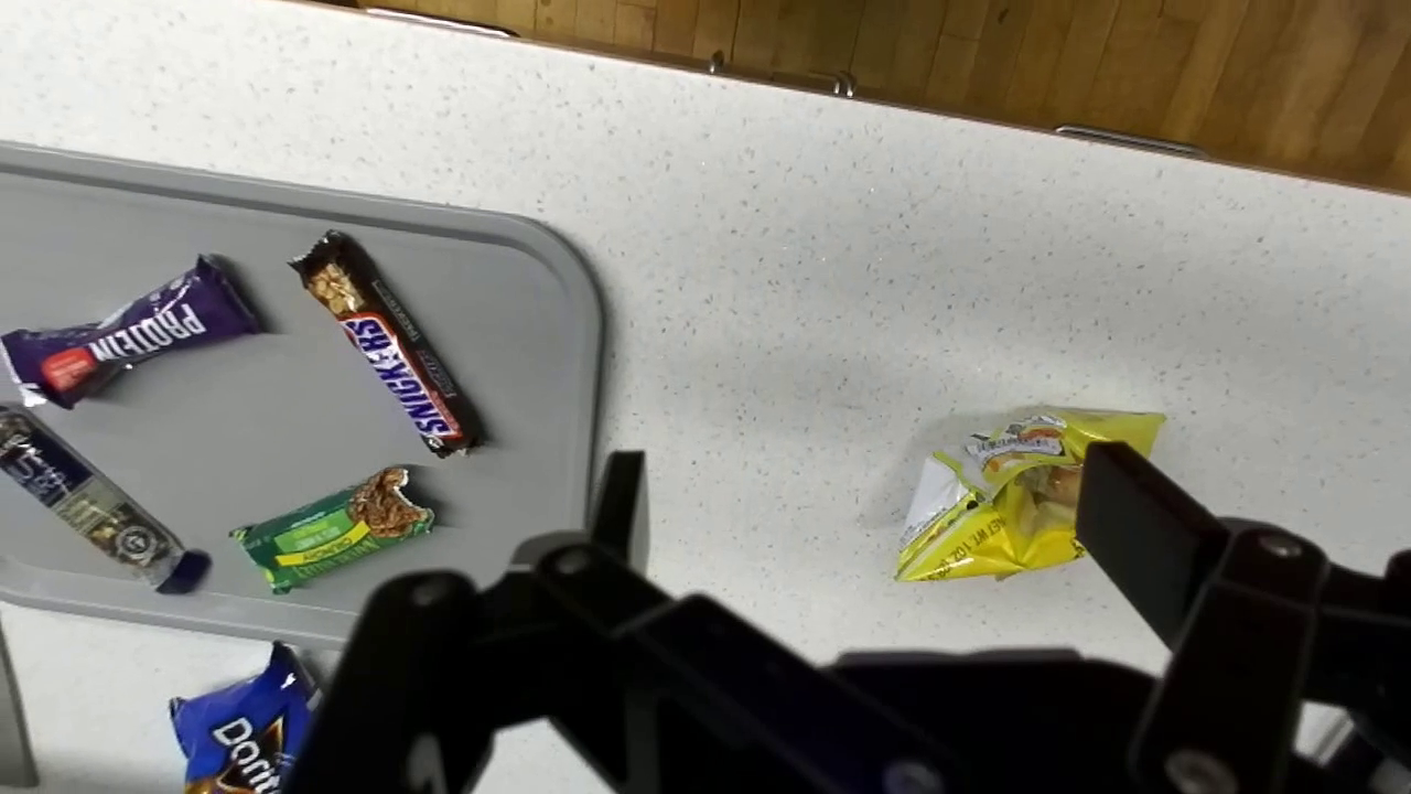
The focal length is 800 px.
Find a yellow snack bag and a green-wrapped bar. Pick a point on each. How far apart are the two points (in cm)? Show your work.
Yellow snack bag: at (992, 540), depth ≈ 39.1 cm
Green-wrapped bar: at (321, 540), depth ≈ 48.0 cm
Difference in the image plane ≈ 37.0 cm
Depth difference = 48.0 - 39.1 = 8.9 cm
Straight-line distance = √(difference in the image plane² + depth difference²) = √(37.0² + 8.9²) = 38.1 cm
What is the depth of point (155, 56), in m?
0.397
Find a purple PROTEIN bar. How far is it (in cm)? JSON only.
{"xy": [133, 332], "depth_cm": 42.6}
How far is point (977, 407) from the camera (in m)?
0.453
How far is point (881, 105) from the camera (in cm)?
39.2
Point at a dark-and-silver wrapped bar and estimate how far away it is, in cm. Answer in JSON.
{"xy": [94, 501], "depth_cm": 49.0}
